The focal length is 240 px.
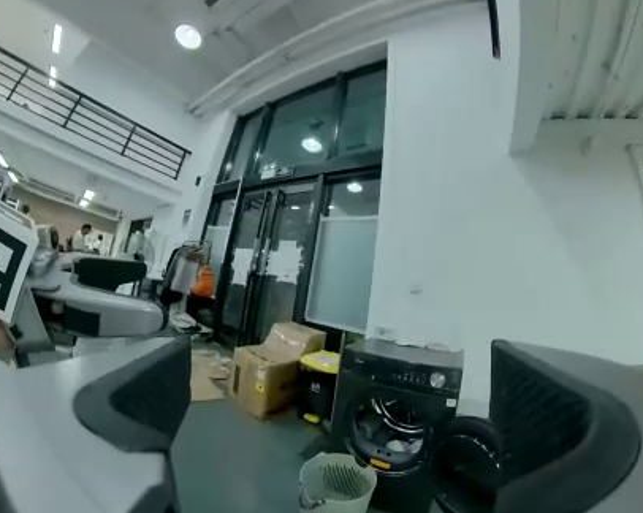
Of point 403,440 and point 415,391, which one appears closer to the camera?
point 415,391

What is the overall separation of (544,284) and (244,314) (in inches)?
130.01

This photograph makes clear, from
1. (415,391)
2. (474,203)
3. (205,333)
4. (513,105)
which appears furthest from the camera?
(205,333)

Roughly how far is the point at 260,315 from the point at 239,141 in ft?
11.800

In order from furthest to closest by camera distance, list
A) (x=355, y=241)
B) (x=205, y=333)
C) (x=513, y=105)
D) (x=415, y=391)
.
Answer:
(x=205, y=333), (x=355, y=241), (x=513, y=105), (x=415, y=391)

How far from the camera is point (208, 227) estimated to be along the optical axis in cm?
431.6

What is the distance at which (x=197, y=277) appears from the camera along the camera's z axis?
10.899 ft

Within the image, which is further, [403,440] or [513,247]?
[513,247]

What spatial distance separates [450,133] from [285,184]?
227.6cm

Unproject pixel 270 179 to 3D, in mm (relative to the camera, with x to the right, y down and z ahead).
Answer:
(-787, -1150, 3453)

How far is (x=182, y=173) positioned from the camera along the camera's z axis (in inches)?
190.52

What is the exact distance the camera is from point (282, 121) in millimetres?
3937

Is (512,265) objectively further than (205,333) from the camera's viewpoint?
No

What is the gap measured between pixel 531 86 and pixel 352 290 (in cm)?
230.7

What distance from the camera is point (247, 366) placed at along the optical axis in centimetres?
189.4

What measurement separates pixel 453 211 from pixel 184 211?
470.0cm

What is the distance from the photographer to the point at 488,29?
1729 mm

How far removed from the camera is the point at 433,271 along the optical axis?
1806mm

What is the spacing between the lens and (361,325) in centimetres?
240.5

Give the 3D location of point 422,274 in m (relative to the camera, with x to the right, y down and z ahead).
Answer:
(0.813, 0.158, 1.850)

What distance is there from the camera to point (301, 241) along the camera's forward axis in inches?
118.78

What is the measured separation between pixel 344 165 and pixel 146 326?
9.520 feet

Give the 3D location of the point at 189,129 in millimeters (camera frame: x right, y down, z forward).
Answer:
(-3170, -2933, 4792)
